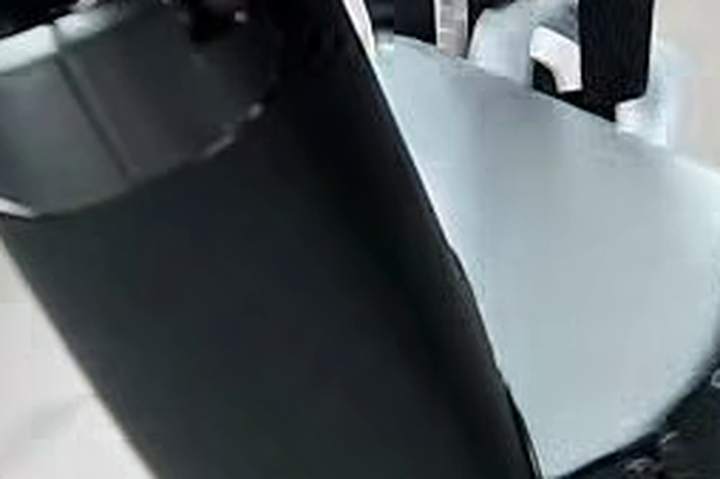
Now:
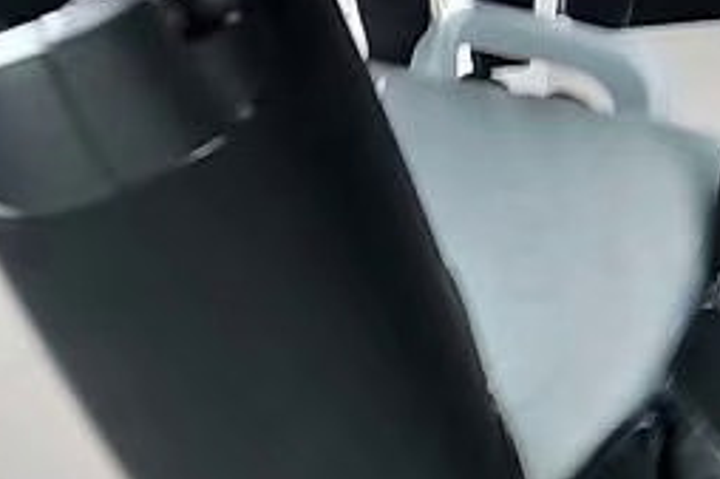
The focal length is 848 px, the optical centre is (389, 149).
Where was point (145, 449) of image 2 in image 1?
on the gripper
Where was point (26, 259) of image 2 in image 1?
on the gripper
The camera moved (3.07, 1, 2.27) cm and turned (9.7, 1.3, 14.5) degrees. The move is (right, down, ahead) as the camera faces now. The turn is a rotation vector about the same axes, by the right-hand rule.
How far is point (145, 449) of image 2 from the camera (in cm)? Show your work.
Match in image 1: it moves with the camera, so can't triangulate
Depth by eye ~ 7.5 cm
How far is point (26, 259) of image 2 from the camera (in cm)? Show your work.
Match in image 1: it moves with the camera, so can't triangulate
Depth by eye ~ 6.8 cm
